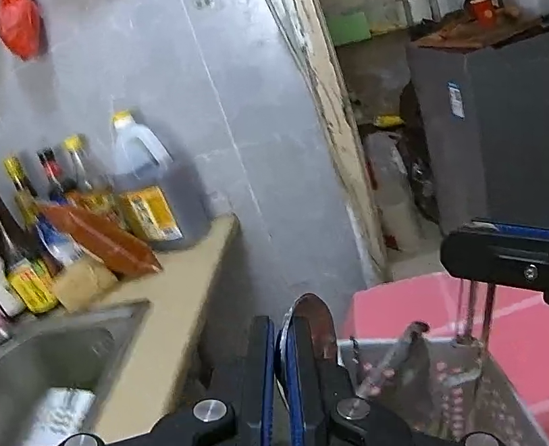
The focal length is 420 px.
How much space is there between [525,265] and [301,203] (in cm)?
64.1

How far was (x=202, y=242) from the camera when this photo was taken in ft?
2.34

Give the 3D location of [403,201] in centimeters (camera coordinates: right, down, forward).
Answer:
(53.1, -9.0, 166.1)

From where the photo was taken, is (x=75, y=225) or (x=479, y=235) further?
(x=75, y=225)

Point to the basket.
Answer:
[500, 383]

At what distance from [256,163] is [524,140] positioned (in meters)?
0.79

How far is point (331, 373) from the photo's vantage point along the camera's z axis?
0.10 meters

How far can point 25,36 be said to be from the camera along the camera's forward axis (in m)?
0.57

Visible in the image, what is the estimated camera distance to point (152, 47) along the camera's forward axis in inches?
25.31

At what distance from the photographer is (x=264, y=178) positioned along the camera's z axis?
2.430 feet

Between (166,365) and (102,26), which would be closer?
(166,365)

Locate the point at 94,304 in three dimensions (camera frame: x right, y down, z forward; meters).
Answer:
(-0.294, 0.133, 0.629)

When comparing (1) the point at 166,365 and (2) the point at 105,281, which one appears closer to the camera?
(1) the point at 166,365

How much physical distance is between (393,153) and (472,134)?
1.793 ft

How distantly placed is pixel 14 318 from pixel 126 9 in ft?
1.97

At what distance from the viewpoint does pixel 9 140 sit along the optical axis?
74.1cm

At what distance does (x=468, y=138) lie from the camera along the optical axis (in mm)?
1085

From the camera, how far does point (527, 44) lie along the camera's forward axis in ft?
2.93
